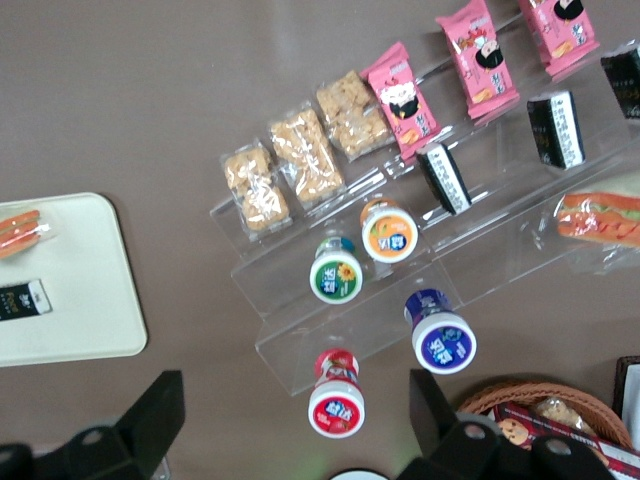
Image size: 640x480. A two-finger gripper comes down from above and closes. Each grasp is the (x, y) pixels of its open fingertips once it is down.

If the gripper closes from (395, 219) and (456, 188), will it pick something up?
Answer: No

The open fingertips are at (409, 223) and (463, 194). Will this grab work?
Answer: No

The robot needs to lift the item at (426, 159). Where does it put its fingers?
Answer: [[418, 188], [462, 166]]

